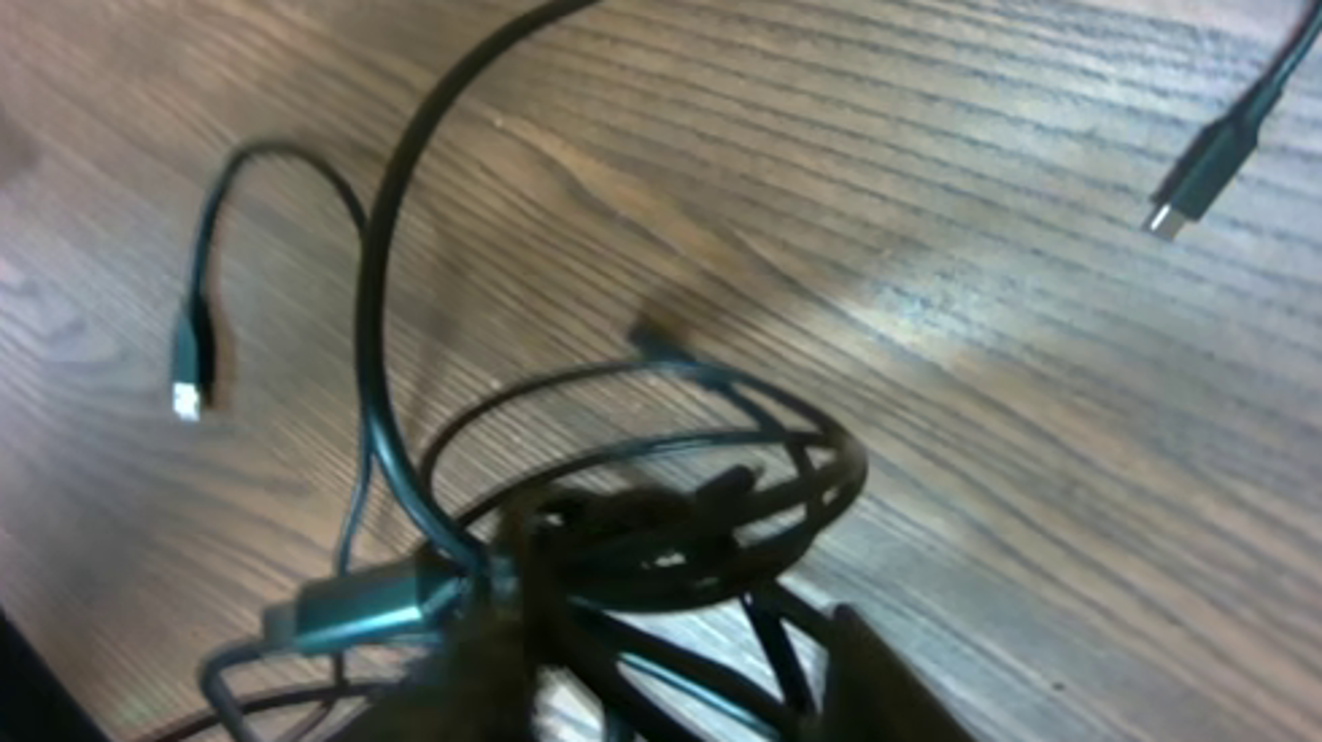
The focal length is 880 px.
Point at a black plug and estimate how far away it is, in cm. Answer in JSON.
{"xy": [195, 330], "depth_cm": 35.4}
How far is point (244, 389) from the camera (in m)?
0.347
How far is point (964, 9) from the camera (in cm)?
23.2
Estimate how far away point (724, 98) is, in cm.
26.0
